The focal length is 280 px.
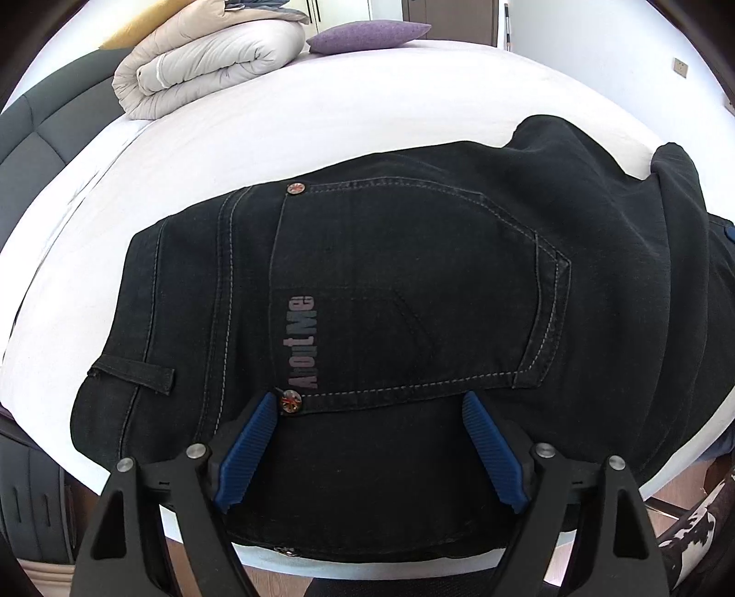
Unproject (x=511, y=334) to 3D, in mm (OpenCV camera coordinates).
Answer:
(72, 9, 128)

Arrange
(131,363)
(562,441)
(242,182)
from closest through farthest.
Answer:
(562,441) < (131,363) < (242,182)

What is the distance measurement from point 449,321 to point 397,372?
35 millimetres

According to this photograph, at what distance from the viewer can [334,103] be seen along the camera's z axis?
1.106ft

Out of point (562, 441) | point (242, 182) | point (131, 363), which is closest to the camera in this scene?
point (562, 441)

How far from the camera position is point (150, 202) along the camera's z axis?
10.82 inches

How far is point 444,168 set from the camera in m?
0.17

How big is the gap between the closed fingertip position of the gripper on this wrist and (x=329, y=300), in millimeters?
49

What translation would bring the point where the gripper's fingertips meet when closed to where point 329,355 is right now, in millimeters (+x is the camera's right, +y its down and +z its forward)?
(-18, -17, 2)

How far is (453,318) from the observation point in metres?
0.13

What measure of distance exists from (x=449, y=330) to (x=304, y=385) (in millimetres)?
75

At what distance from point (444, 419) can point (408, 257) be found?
8.2cm

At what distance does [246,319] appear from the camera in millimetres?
145

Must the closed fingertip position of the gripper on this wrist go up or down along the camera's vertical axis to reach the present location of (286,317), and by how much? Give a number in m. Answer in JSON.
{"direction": "up", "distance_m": 0.035}

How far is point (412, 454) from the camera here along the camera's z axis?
0.375 feet

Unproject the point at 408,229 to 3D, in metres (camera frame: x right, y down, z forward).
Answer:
(0.022, -0.048, 0.148)

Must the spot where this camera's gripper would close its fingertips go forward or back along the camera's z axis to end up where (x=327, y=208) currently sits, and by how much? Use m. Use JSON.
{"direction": "forward", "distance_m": 0.030}

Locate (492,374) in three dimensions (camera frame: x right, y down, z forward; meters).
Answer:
(0.059, 0.027, 0.124)

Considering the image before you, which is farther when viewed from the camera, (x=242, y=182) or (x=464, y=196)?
(x=242, y=182)

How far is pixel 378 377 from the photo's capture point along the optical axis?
129 millimetres

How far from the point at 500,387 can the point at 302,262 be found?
0.12 meters

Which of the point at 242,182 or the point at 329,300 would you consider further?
the point at 242,182

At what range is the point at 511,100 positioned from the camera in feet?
1.04

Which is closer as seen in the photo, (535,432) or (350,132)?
(535,432)

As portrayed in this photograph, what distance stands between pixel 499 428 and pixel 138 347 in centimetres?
21.0

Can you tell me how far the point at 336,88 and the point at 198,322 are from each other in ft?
1.56

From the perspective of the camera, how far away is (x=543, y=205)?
14.6 centimetres
